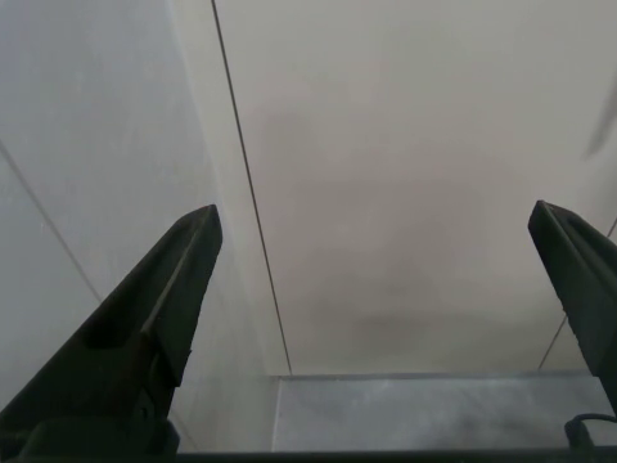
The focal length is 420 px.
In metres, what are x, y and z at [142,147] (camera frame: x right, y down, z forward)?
(-0.108, -0.055, 0.285)

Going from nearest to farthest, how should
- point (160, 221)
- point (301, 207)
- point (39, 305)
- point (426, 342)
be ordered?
1. point (39, 305)
2. point (160, 221)
3. point (301, 207)
4. point (426, 342)

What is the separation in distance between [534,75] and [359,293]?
32.1cm

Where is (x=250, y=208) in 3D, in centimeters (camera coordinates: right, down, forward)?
(-6.0, -2.4, 45.0)

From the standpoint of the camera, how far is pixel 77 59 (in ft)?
0.728

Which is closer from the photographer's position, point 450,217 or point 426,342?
point 450,217

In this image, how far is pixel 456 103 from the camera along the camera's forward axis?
14.17 inches

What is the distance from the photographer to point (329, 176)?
1.374 ft

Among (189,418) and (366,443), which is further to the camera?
(366,443)

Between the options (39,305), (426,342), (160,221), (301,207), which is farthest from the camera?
(426,342)

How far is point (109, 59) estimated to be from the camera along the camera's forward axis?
24.9 centimetres

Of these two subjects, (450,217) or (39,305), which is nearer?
(39,305)

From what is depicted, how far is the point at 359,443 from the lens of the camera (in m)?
0.676

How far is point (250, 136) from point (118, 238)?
0.171 m

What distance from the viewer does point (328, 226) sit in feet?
1.523

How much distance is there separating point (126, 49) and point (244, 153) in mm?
156

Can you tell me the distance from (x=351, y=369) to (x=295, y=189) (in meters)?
0.373

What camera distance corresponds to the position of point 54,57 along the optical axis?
207 mm

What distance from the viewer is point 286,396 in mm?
729

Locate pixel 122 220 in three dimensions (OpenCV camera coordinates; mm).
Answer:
(-111, -6, 262)

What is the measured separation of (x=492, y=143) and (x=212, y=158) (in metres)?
0.269

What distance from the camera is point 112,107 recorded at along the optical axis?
0.252 metres

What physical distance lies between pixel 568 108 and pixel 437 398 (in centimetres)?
54.1
